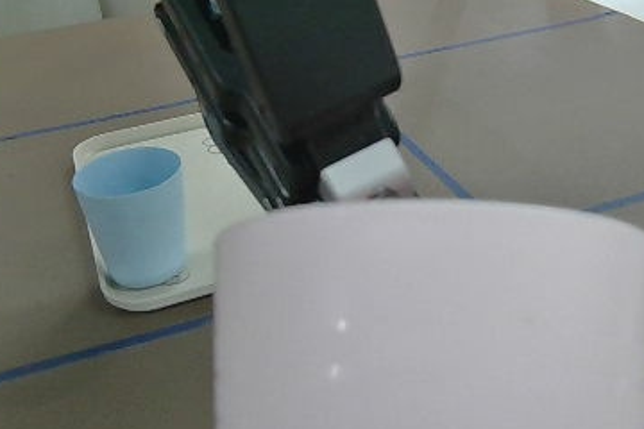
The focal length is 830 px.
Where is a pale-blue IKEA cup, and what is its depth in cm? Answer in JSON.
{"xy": [149, 202], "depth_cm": 57.5}
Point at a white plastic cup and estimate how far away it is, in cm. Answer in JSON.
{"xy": [435, 394], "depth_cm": 11.1}
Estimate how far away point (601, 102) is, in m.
0.832
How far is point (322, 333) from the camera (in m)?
0.115
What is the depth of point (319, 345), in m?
0.115
